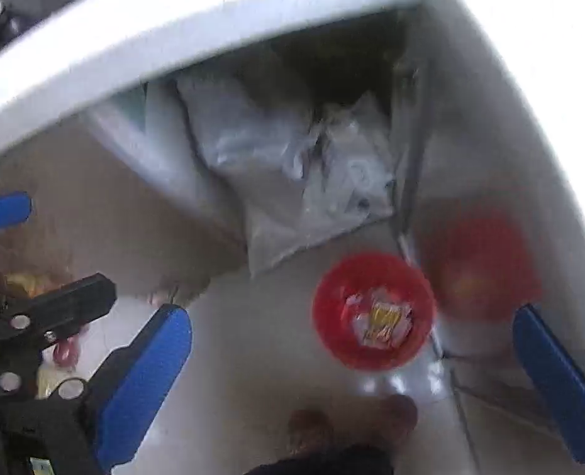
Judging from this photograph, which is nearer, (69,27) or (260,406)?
(69,27)

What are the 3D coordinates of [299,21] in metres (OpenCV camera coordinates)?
(0.001, -0.182, 0.289)

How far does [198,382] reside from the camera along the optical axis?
0.981 metres

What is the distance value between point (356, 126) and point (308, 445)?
28.46 inches

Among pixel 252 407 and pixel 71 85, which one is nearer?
pixel 71 85

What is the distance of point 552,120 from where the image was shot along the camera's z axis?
152 mm

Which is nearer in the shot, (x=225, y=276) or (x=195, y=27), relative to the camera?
(x=195, y=27)

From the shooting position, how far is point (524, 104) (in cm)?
15.8

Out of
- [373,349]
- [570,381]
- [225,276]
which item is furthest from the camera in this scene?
[225,276]

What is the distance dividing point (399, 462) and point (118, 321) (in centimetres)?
87.5

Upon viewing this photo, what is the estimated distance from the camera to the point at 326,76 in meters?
0.648

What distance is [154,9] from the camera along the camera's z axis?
25.8 centimetres

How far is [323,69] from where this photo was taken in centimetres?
63.3

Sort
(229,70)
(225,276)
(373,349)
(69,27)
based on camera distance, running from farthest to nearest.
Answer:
(225,276)
(373,349)
(229,70)
(69,27)

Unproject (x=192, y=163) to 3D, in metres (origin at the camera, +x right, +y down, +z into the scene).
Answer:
(-0.181, -0.129, 0.666)

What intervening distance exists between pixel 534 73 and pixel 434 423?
86.6 cm

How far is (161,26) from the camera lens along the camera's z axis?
273mm

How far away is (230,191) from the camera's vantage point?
85.3 cm

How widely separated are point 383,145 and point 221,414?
78.5cm

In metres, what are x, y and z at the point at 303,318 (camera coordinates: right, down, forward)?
(0.025, 0.207, 0.971)

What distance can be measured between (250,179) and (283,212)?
16.5 centimetres

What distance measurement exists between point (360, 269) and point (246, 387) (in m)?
0.447

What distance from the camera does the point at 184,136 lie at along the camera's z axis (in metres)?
0.636
